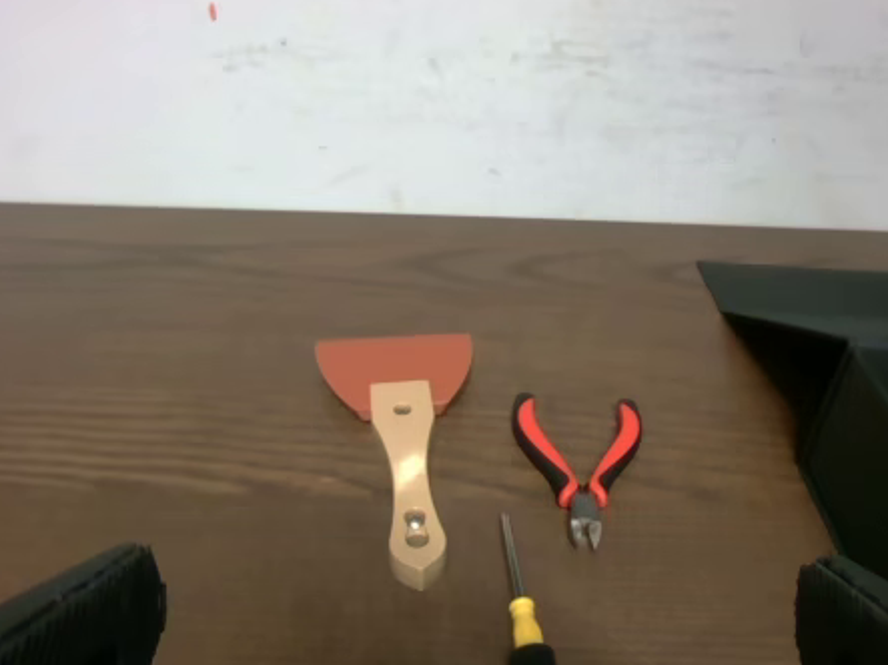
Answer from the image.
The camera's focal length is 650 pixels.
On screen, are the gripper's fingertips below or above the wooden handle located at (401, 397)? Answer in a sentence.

The gripper's fingertips appear below the wooden handle located at (401, 397) in the frame.

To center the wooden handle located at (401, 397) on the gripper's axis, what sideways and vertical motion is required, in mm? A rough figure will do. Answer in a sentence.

Move 46 mm to the left and 110 mm down.

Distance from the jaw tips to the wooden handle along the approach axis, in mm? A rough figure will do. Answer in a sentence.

I'd say 248 mm.

